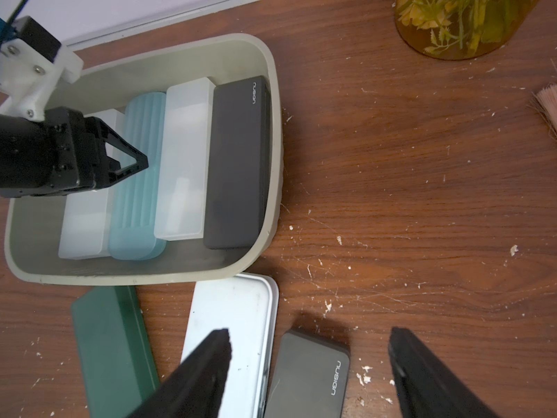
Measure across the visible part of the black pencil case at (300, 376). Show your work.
Actual size ≈ 6.8 cm
Edges: (273, 371), (346, 386)
Size in pixels = √((346 − 273)² + (386 − 371)²) = 75 px
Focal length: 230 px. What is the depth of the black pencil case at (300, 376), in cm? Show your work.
Depth = focal length × actual size ÷ size in pixels = 230 × 6.8 ÷ 75 = 20.9 cm
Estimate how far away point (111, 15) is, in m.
0.43
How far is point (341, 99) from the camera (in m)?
0.30
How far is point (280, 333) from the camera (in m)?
0.26
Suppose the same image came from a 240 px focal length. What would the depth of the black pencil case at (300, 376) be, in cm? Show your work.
Depth = focal length × actual size ÷ size in pixels = 240 × 6.8 ÷ 75 = 21.8 cm
